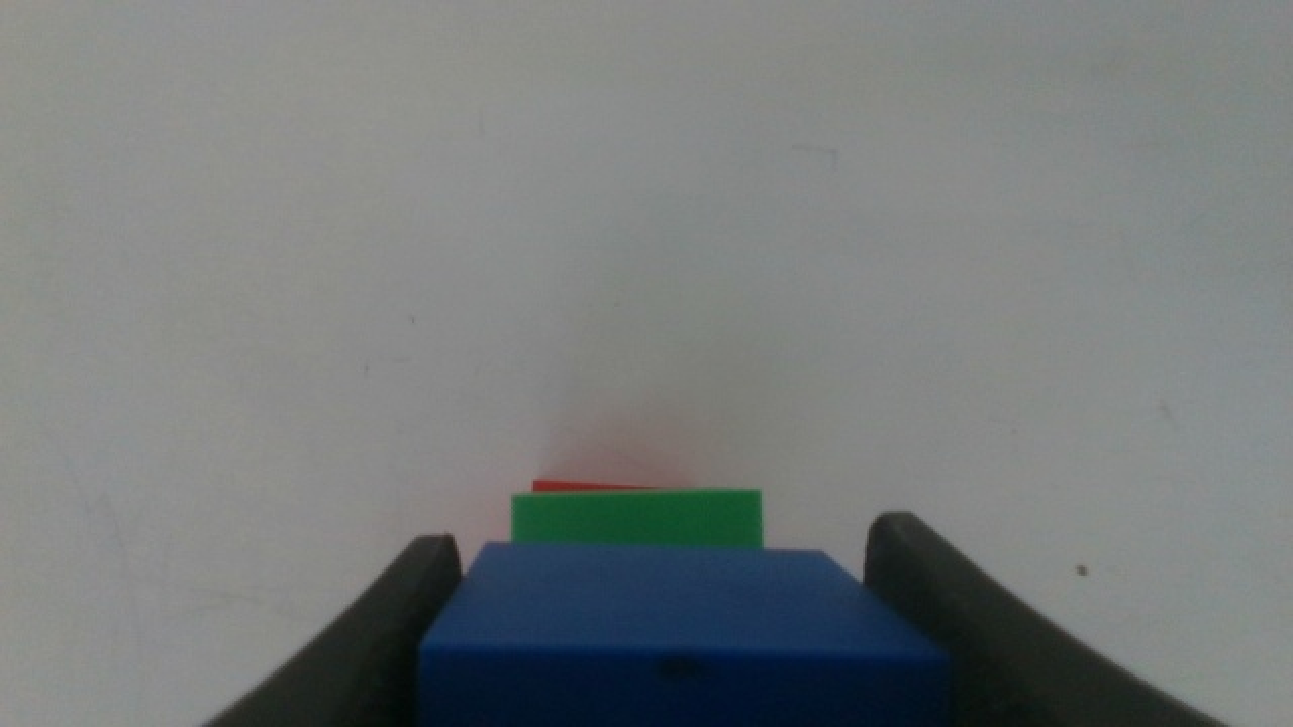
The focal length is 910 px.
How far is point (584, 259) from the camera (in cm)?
29.5
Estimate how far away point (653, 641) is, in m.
0.11
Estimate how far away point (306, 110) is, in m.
0.29
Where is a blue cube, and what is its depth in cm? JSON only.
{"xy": [590, 635], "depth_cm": 10.9}
